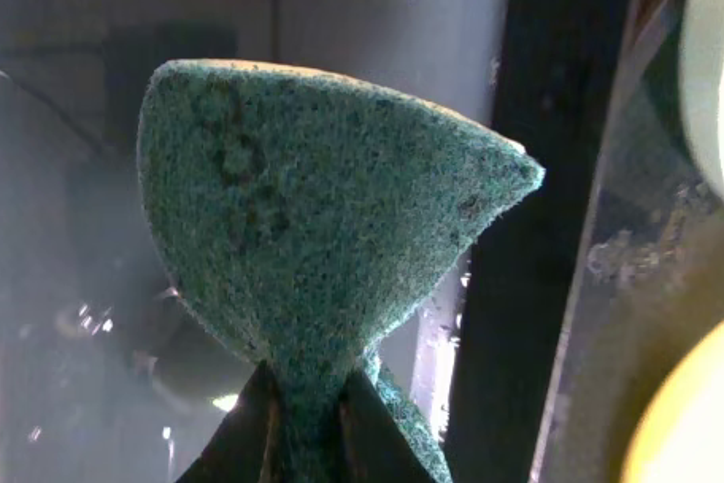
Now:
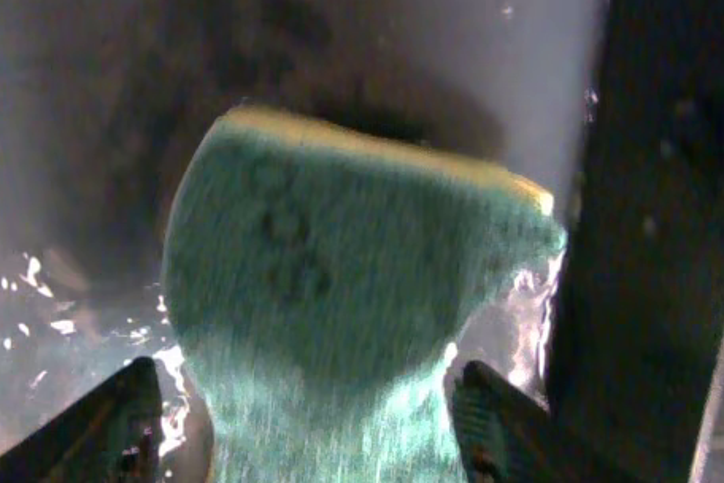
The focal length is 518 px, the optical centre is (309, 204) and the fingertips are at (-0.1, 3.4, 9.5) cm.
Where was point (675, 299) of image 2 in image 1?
[551, 217]
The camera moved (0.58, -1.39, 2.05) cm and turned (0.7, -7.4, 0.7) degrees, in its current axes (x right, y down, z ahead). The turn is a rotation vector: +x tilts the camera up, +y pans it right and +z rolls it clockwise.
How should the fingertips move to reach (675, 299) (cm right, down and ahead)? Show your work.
Match in image 1: (551, 217)
Lens distortion: small
Corrected for the turn = (551, 217) rotated by (-0.7, 7.4, -0.7) degrees = (639, 221)
Disparity in y = 221 - 299 = -78 px
Pixels from centre = 221 - 204 = 17 px
Depth = (focal length * move down - pixels from centre * move ahead) / disparity = (518 * (-1.39) - 17 * 2.05) / (-78) = (-720.02 - 34.85) / (-78) = -754.87 / (-78) = 9.7 cm
Right of the camera = (x - centre x) * depth / focal length = (675 - 309) * 9.7 / 518 = 6.9 cm
Down from the camera = (y - centre y) * depth / focal length = (299 - 204) * 9.7 / 518 = 1.8 cm
Offset = (right, down, depth) - fingertips = (6.9, 1.8, 9.7) - (-0.1, 3.4, 9.5) = (7.0, -1.6, 0.2) cm
Between the fingers? no
